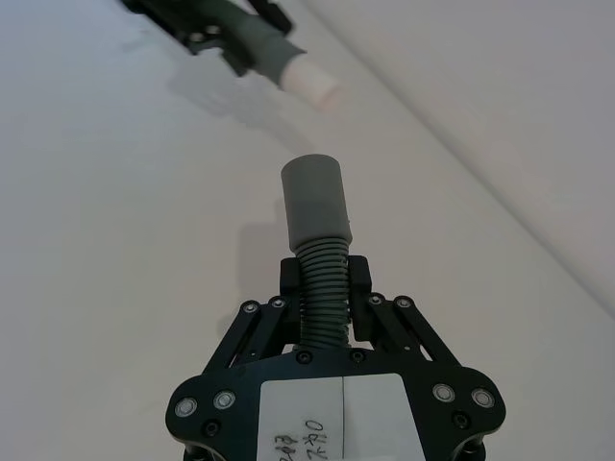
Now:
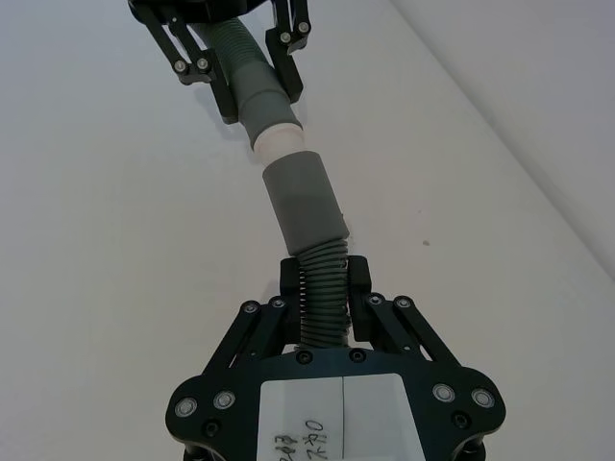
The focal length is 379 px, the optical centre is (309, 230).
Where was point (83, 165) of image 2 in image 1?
out of view
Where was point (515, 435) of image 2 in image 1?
hidden
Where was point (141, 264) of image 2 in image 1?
out of view
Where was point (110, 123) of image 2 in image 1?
out of view
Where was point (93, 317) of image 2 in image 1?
out of view
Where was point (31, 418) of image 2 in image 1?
out of view
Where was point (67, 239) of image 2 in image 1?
out of view
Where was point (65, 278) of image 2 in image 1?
out of view
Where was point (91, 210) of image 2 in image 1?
out of view
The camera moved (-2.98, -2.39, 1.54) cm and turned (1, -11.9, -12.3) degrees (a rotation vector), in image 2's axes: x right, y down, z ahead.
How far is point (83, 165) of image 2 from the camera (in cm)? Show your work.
Match in image 1: out of view, so can't triangulate
Estimated depth ≈ 22.0 cm
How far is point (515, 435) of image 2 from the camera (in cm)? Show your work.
Match in image 1: hidden, so can't triangulate
Estimated depth ≈ 20.5 cm
